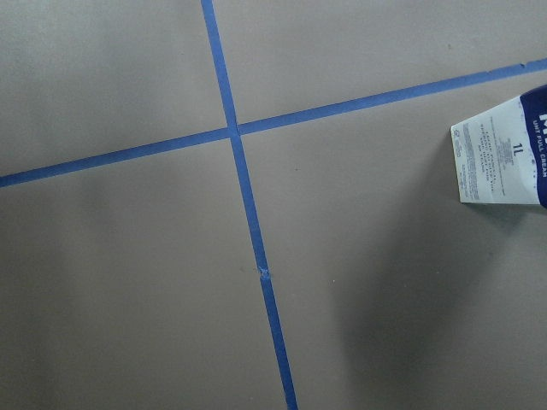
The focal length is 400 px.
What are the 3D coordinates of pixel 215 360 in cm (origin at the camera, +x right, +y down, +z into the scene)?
(-5.5, 14.4, 37.4)

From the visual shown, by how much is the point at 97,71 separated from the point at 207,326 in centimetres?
25.8

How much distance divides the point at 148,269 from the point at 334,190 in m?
0.188

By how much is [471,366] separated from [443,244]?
0.117 meters

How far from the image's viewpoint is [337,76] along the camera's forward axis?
35.8cm

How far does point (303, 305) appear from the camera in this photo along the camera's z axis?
14.50 inches

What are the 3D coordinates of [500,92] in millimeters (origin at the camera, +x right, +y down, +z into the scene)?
(202, -102, 353)

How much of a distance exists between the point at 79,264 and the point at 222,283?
0.136 metres

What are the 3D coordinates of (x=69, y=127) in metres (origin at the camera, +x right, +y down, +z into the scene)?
(-0.190, -0.074, 0.369)

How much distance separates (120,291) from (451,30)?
0.384 m

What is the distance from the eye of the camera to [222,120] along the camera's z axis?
1.192ft

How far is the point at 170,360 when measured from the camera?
376mm

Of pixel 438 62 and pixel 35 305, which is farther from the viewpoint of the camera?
pixel 35 305

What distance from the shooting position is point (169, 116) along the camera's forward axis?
365mm

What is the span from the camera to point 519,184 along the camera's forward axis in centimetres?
26.2

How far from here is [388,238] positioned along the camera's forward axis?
14.27 inches

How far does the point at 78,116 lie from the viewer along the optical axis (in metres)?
0.368

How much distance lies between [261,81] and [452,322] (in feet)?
0.921

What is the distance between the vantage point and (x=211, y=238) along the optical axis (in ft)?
1.210

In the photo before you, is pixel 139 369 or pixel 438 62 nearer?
pixel 438 62
